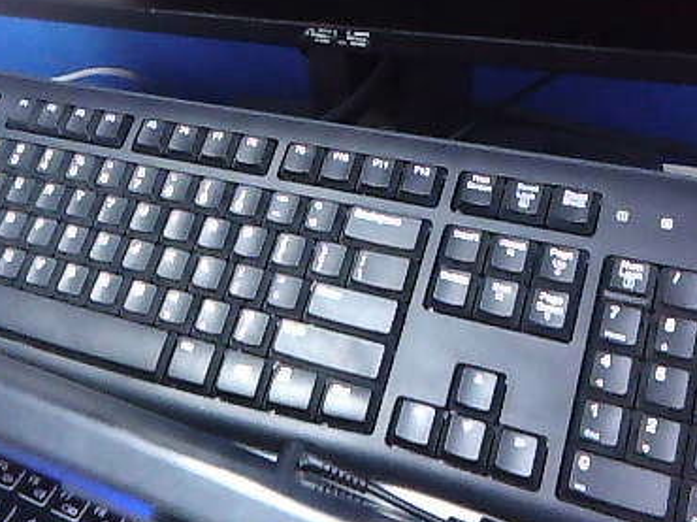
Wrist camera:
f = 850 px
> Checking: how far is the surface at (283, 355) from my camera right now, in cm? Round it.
36 cm
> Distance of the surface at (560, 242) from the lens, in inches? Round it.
14 in
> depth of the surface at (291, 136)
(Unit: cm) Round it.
40 cm
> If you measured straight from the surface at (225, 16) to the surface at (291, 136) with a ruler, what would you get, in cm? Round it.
8 cm
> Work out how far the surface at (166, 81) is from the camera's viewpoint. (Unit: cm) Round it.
56 cm
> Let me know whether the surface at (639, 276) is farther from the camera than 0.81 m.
No
